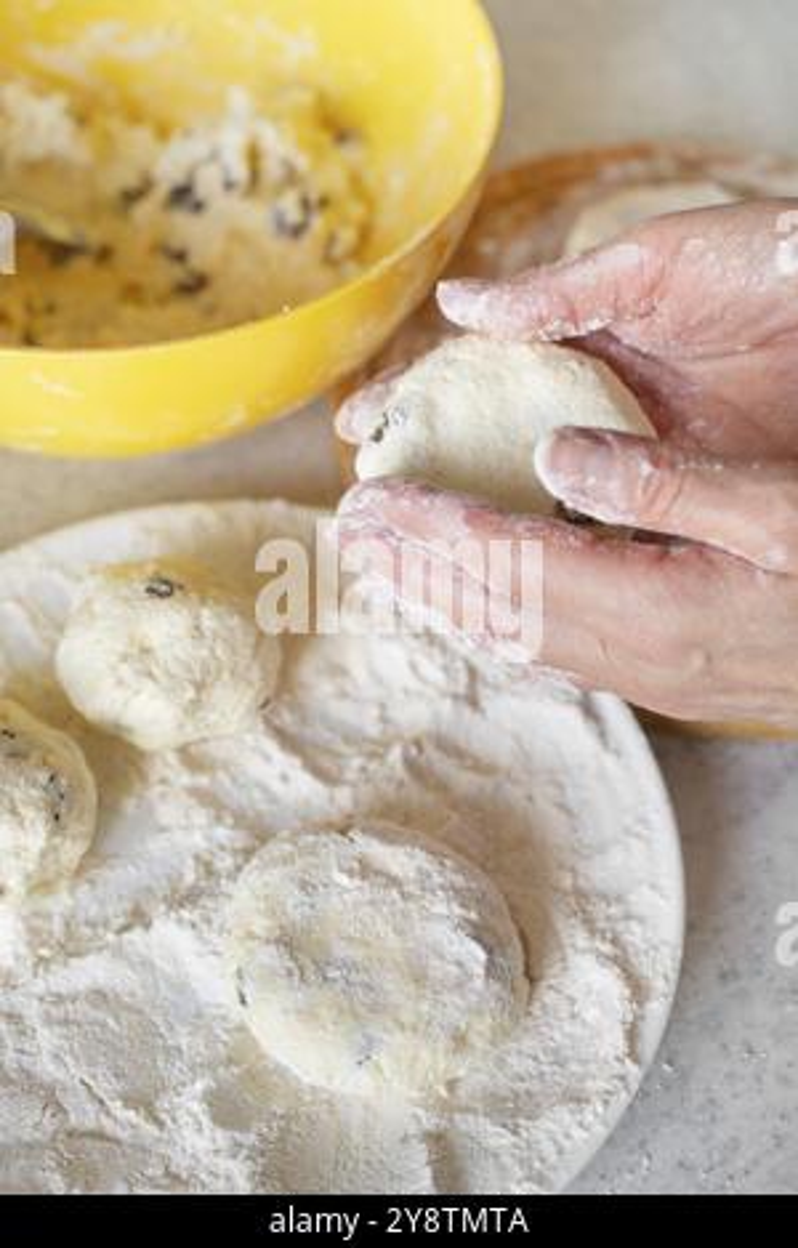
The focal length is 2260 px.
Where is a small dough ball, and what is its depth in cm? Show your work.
Pixel: (373, 961)
Opposite edges: (235, 903), (520, 1017)
Size in the image = sqrt((520 - 235)^2 + (1017 - 903)^2) = 307 px
Physical size: about 6.3 cm
Depth = focal length * physical size / size in the image = 2260 * 6.3 / 307 = 46.4 cm
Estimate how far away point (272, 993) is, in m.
0.458
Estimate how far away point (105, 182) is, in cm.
58.1
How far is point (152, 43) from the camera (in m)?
0.588
